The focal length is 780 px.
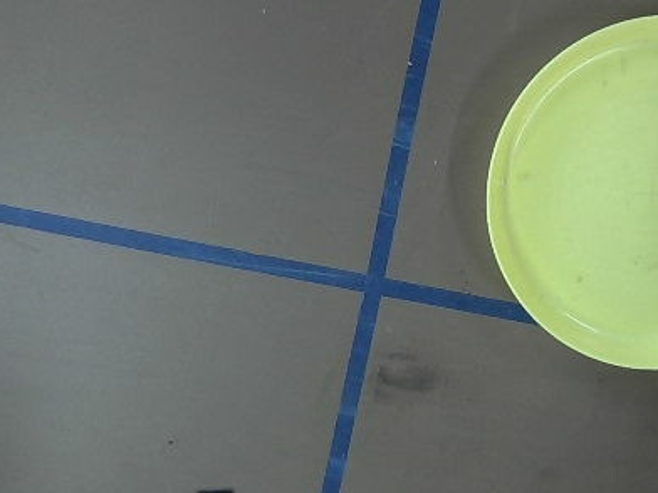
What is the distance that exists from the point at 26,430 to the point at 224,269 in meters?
0.143

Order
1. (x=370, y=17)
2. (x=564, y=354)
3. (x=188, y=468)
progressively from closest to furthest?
(x=370, y=17)
(x=564, y=354)
(x=188, y=468)

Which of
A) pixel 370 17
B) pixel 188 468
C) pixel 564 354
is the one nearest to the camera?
pixel 370 17

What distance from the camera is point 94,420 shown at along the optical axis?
0.448 metres

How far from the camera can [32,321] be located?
44.0 centimetres

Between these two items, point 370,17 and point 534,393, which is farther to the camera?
point 534,393

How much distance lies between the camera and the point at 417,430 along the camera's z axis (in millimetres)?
437

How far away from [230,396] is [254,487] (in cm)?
5.5

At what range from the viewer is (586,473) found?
435 millimetres

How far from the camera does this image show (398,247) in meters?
0.418

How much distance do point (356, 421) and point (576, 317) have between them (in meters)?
0.135

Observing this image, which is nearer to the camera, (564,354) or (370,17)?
(370,17)

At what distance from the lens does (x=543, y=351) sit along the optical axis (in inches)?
16.66

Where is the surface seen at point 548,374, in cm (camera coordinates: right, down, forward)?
(12.2, 7.2, 42.5)

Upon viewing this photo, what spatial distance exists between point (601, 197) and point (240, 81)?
7.88 inches

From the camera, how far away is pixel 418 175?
1.346 ft

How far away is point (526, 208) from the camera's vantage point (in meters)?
0.406

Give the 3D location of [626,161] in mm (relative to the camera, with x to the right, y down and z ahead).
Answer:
(158, -45, 398)

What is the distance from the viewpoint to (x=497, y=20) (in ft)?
1.287

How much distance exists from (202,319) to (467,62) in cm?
19.8

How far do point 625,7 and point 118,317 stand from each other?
1.038 feet

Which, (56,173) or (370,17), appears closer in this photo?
(370,17)

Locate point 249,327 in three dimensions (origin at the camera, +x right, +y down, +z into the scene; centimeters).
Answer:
(-4.3, 4.4, 43.2)
